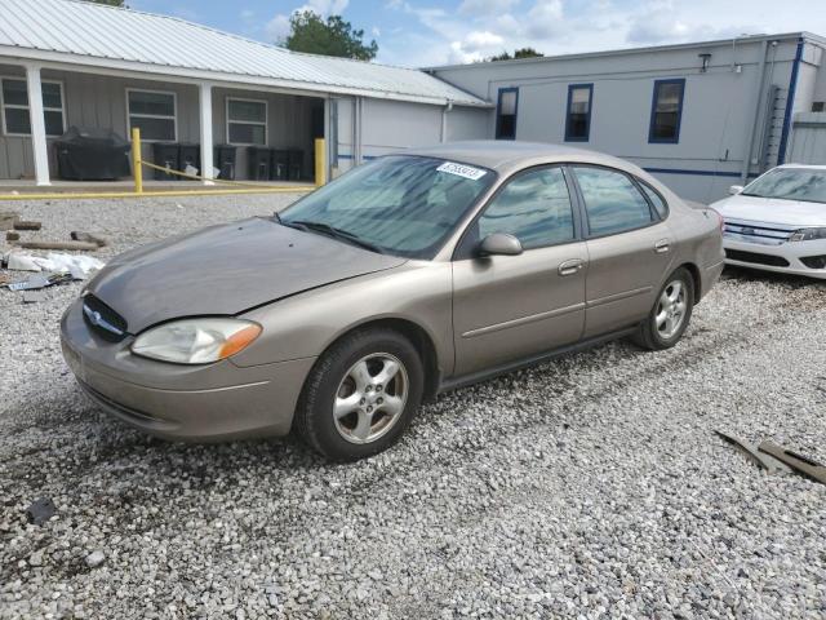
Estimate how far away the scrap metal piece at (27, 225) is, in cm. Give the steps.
Edges: (13, 225), (41, 226)
Physical size ~ 38.0 cm
Size in pixels = sqrt((41 - 13)**2 + (226 - 225)**2) = 28 px
Focal length ~ 670 px
Distance = focal length * physical size / size in pixels = 670 * 38.0 / 28 = 909.3 cm
